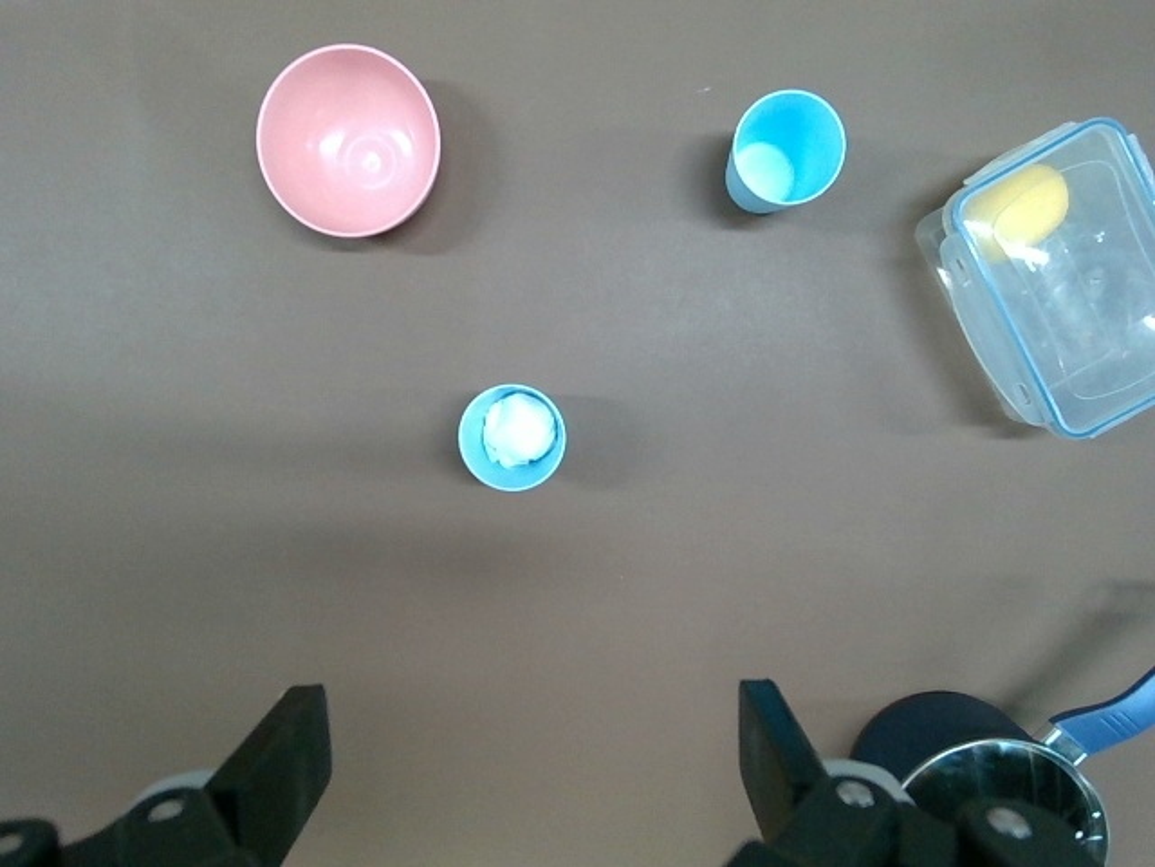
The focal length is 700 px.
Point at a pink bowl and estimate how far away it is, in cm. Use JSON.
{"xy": [347, 125], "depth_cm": 53.5}
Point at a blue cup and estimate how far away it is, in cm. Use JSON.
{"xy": [787, 152], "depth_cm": 54.0}
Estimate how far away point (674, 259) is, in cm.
56.1
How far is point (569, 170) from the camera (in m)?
0.56
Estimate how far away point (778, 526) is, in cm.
58.4
